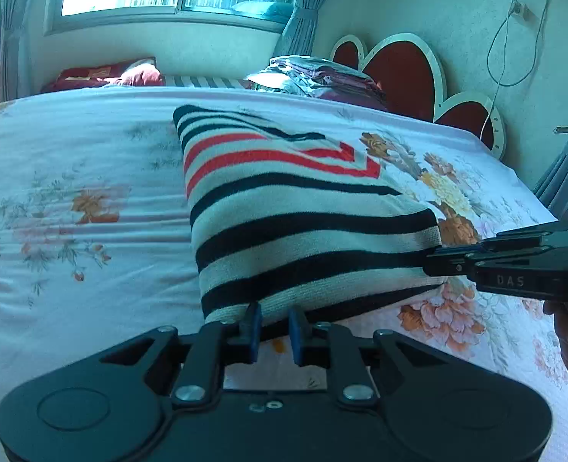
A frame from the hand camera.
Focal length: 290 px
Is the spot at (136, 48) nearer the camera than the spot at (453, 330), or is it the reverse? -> spot at (453, 330)
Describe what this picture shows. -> A folded piece of striped clothing lies on a bed covered with a pale floral sheet, with black gripper parts in the foreground and another at the right edge. Behind it are more folded fabrics, a headboard with rounded dark red panels, and a window with blue-grey curtains.
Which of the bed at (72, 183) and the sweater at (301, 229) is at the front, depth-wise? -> sweater
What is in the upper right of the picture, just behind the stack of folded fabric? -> It is a headboard with rounded dark red panels and pale edges.
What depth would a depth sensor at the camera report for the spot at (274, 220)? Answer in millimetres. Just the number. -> 191
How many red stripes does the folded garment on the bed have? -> It has two red stripes.
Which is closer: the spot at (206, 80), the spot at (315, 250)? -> spot at (315, 250)
